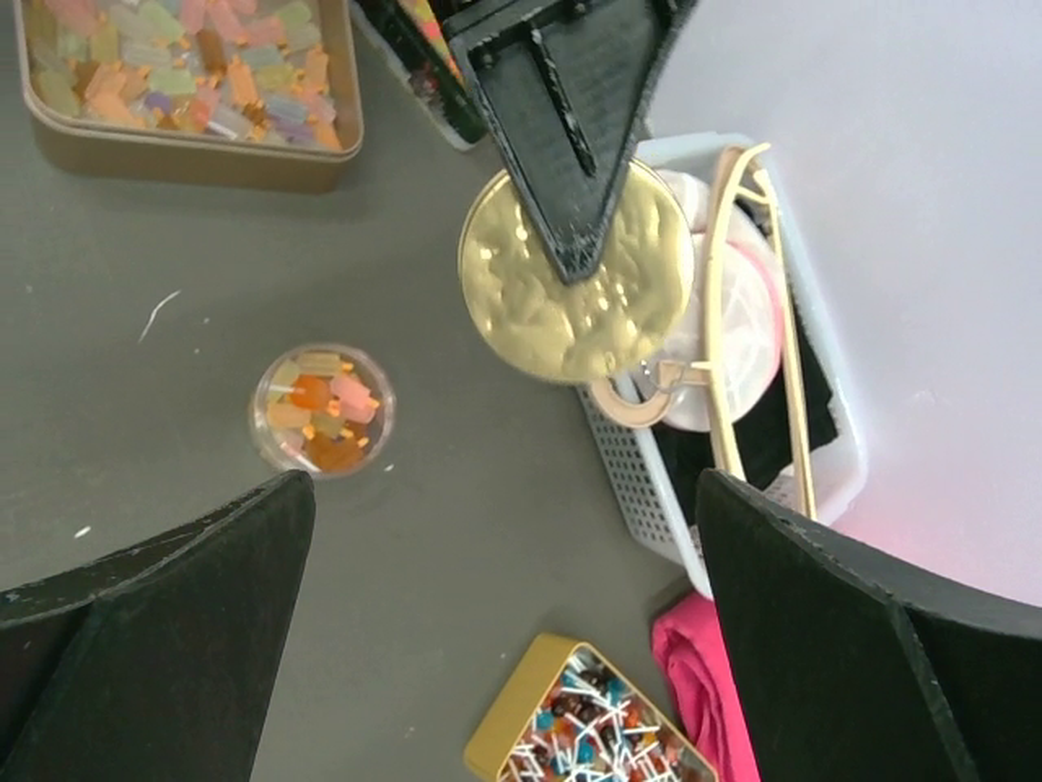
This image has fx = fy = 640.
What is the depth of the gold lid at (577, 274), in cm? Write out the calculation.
Real span ≈ 8.0 cm
Edges: (463, 283), (692, 265)
Span in pixels = sqrt((692 - 463)^2 + (283 - 265)^2) = 230 px
Distance = focal length * real span / span in pixels = 640 * 8.0 / 230 = 22.3 cm
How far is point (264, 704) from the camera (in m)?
0.121
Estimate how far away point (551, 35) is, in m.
0.187
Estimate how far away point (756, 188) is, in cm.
55.9
